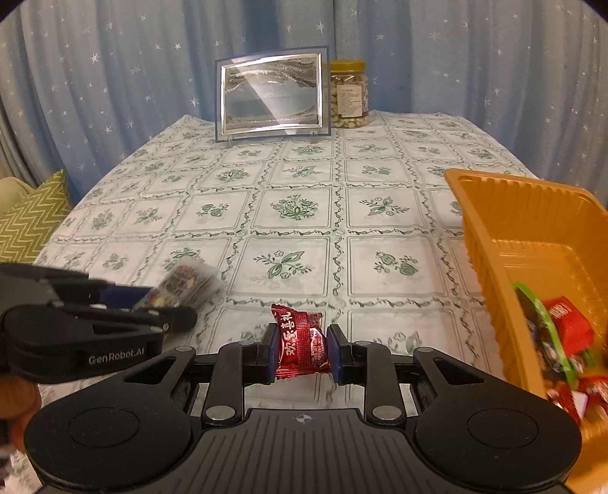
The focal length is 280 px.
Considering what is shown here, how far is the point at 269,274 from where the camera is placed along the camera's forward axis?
0.802ft

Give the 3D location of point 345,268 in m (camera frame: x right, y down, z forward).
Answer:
(0.036, 0.004, 0.239)

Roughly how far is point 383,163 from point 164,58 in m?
0.67

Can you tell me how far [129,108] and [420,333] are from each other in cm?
94.7

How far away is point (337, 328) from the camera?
4.91 inches

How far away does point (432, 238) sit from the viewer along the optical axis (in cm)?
25.6

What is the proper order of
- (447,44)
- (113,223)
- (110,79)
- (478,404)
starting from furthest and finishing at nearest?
(110,79) > (447,44) > (113,223) > (478,404)

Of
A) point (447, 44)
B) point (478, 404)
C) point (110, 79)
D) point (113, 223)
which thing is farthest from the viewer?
point (110, 79)

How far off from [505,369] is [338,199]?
24.3 cm

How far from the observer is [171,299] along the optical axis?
7.67 inches

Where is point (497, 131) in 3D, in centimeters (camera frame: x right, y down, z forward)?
(59.0, -40.1, 64.8)

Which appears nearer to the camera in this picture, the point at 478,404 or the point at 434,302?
the point at 478,404

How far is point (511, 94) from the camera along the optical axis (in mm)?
550

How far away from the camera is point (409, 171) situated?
350 mm

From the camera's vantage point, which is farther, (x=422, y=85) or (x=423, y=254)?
(x=422, y=85)

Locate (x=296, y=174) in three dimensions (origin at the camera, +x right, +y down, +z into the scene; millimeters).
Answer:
(-9, -118, 367)

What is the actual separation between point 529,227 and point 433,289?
14.6cm

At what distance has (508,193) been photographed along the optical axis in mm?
219

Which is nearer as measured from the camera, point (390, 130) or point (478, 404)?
point (478, 404)

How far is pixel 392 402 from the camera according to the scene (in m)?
0.06

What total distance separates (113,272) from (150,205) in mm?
131

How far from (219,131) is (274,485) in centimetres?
55.0

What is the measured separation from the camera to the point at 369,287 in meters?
0.22
